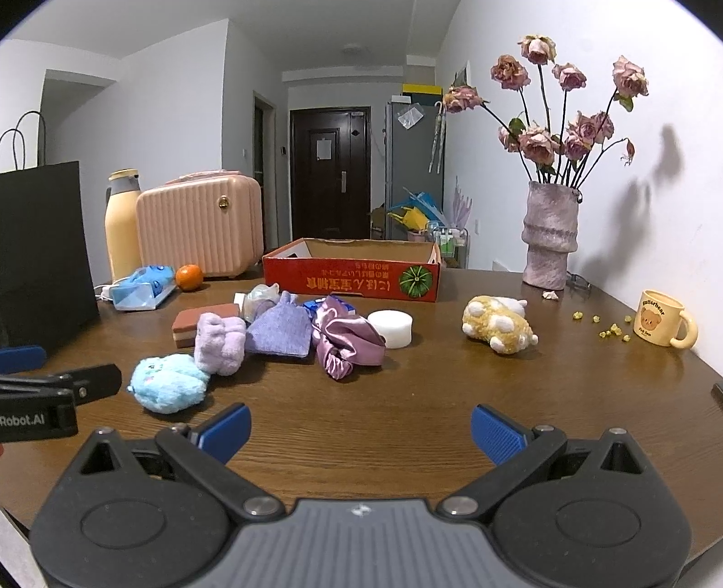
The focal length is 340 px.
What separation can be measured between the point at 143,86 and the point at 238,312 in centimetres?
349.6

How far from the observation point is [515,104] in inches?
49.89

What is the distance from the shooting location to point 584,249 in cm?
82.3

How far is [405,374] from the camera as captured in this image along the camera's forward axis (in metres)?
0.37

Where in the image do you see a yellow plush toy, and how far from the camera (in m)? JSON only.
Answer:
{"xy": [498, 324], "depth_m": 0.400}

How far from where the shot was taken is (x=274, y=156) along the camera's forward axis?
13.373 ft

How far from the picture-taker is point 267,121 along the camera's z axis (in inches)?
153.12

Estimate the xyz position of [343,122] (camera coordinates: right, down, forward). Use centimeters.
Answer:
(-26.9, -254.0, 454.3)

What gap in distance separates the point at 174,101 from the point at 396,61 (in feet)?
9.36

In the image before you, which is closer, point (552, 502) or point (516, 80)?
point (552, 502)

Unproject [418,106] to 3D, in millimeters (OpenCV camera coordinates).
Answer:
(538, -1809, 2872)

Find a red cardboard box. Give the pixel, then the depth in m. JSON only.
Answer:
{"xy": [353, 274], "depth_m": 0.605}

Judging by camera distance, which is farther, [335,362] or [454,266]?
[454,266]

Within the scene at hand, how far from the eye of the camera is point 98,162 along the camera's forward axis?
261.0 centimetres

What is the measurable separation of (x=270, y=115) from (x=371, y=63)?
5.066ft

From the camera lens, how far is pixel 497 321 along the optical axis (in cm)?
40.2

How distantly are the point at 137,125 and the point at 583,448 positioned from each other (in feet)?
12.35

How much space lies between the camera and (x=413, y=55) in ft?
10.55

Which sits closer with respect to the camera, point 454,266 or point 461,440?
point 461,440
